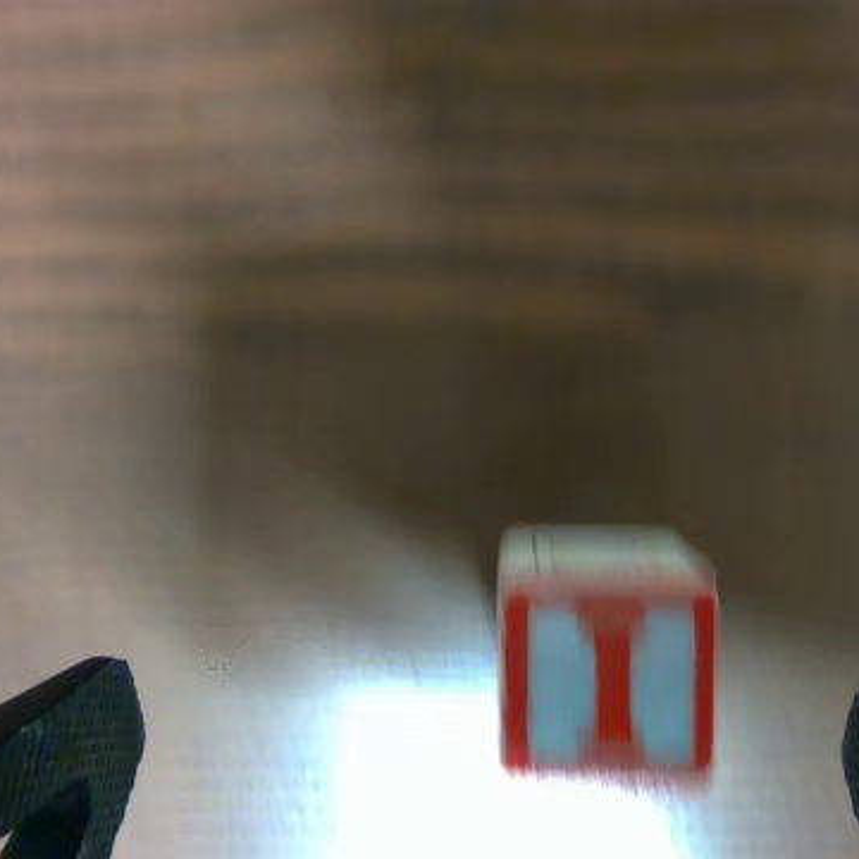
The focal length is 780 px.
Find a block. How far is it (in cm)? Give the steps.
Location: (609, 592)
Edge pixels: (502, 649), (717, 649)
Size in the image = 717 - 502 = 215 px
Real size ≈ 2.9 cm
Depth = focal length · real size / size in the image = 780 · 2.9 / 215 = 10.5 cm
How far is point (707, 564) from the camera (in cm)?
13.5
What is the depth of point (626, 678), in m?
0.106
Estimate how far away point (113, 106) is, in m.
0.138
